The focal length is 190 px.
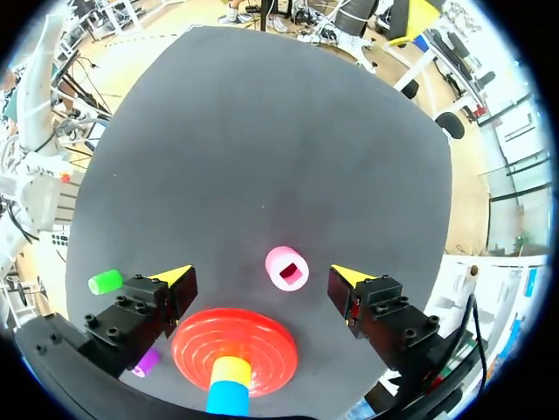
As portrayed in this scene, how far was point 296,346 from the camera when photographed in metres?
0.188

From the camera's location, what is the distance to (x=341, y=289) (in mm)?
85

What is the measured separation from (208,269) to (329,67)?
361 millimetres

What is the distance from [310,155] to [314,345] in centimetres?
25.5

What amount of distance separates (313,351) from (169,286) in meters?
0.230

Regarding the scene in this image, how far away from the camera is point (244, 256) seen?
20.3 centimetres

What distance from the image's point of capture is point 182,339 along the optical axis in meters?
0.164

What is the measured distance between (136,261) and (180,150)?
0.159 meters

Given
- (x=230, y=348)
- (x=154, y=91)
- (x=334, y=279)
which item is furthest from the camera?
(x=154, y=91)

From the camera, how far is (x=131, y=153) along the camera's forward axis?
20.8 centimetres

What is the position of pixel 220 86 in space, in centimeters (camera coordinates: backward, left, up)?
(-22.8, 7.2, 17.6)

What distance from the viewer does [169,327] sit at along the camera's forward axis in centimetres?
6.7

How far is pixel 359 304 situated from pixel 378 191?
20.2 cm

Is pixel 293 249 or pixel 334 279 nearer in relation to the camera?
pixel 334 279

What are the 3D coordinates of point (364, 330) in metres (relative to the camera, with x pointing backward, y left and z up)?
(-0.056, -0.039, -0.052)

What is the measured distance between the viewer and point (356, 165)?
8.82 inches

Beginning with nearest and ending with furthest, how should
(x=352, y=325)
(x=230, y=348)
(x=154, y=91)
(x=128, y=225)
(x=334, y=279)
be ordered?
(x=352, y=325) → (x=334, y=279) → (x=230, y=348) → (x=128, y=225) → (x=154, y=91)

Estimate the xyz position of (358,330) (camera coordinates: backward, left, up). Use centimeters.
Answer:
(-6.1, -3.9, -5.5)

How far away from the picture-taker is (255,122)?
223 mm

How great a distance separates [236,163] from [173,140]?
0.317 ft

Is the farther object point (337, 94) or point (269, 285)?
point (337, 94)

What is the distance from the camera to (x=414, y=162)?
0.232m

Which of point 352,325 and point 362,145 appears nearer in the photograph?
point 352,325
